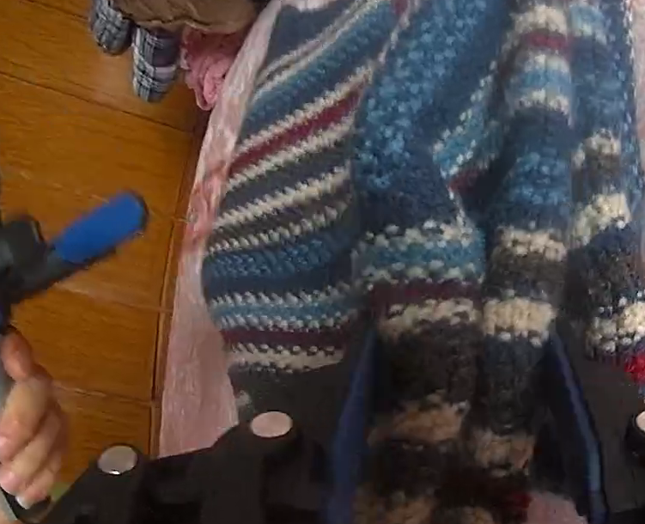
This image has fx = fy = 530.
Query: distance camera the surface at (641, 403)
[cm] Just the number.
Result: 7.5
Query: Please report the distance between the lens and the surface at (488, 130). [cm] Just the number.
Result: 12.2
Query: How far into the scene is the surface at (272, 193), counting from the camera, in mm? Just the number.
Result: 246
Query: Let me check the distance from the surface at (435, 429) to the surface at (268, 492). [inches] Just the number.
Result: 1.7
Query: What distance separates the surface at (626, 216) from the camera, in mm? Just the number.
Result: 110
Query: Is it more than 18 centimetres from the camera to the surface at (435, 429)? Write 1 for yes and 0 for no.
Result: 0
